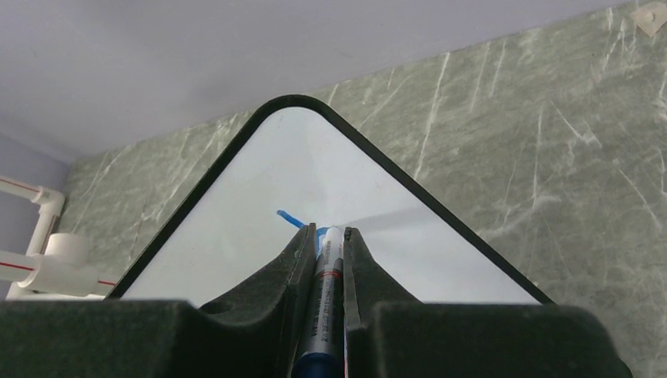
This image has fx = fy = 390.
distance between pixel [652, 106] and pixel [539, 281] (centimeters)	18.1
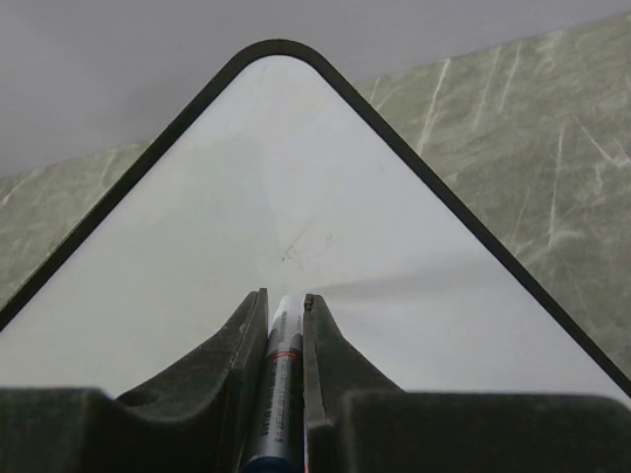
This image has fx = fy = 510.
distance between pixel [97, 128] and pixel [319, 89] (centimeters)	52.4
